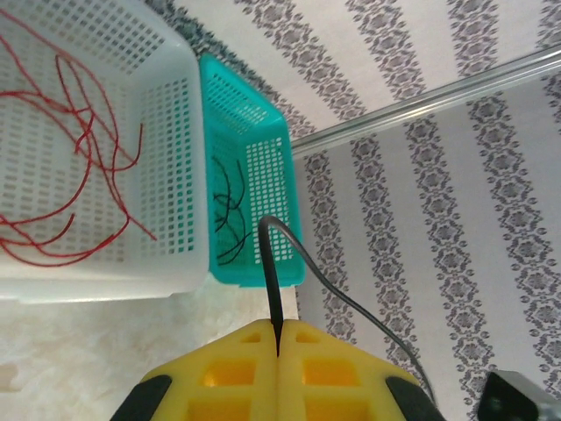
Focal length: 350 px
Please report the distance between the lens and point (81, 43). Answer: 0.431 m
camera to point (321, 223) distance pls Answer: 0.887 m
Farther one, point (74, 283) or point (195, 35)? Answer: point (195, 35)
Which is at a greater distance from the camera, point (62, 148) or point (318, 231)? Answer: point (318, 231)
the depth at point (400, 203)? Answer: 0.791 m
Tell me the distance between point (81, 43) and point (318, 231). Answer: 0.634 m
